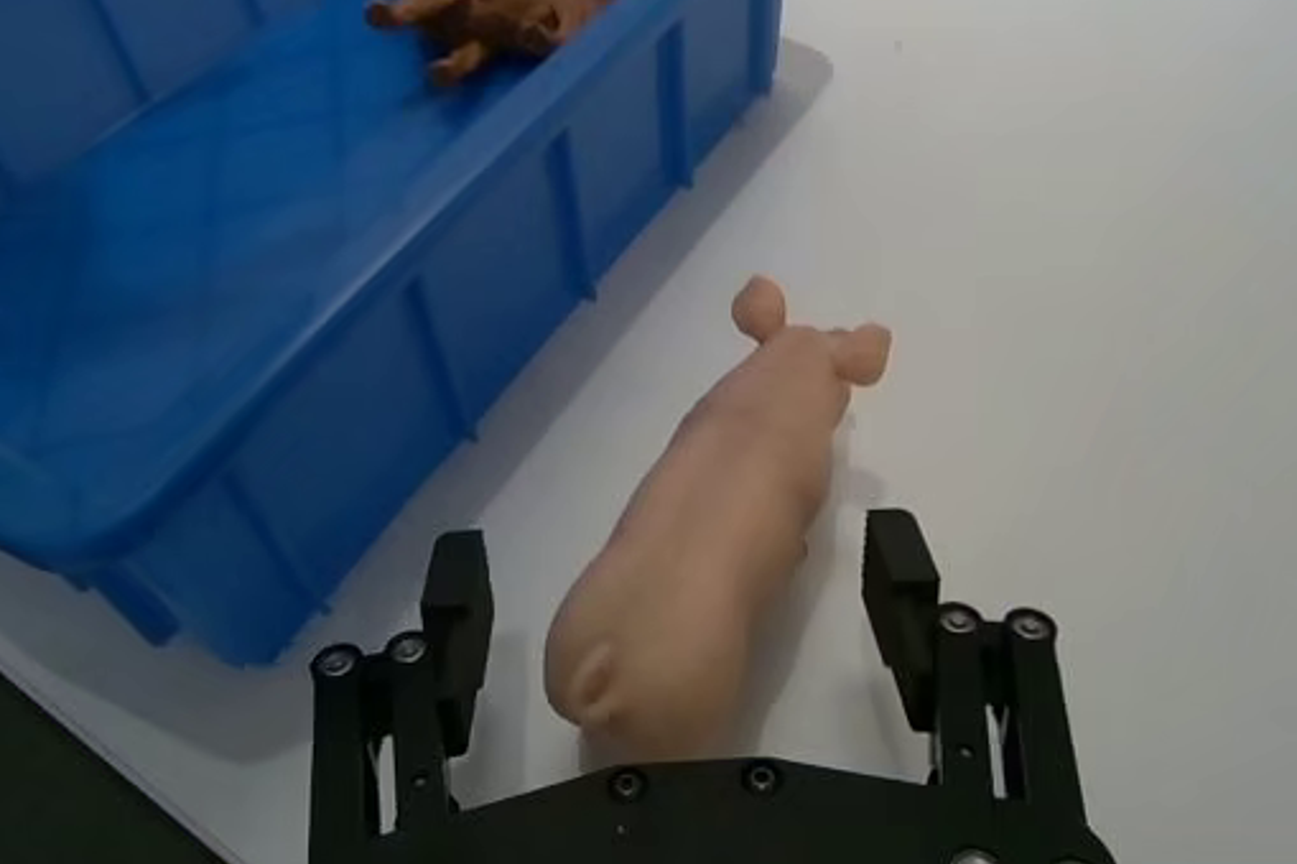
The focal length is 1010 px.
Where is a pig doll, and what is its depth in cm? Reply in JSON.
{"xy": [656, 625], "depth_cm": 14.3}
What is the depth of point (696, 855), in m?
0.103
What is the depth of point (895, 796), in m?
0.109
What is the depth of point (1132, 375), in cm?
22.8
